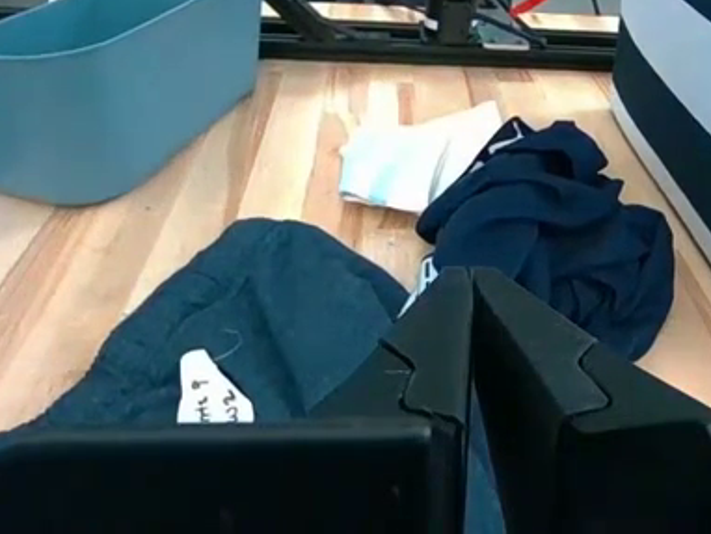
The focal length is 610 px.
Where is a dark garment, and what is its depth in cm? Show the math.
Location: (529, 218)
Edges: (464, 177), (673, 275)
Apparent size = sqrt((673 - 464)^2 + (275 - 177)^2) = 231 px
True size ≈ 13.4 cm
Distance from the camera = focal length * true size / apparent size = 610 * 13.4 / 231 = 35.4 cm
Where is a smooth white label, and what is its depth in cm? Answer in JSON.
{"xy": [214, 402], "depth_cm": 27.3}
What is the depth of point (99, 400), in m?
0.27
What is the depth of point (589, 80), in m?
0.63
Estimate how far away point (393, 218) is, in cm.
42.5
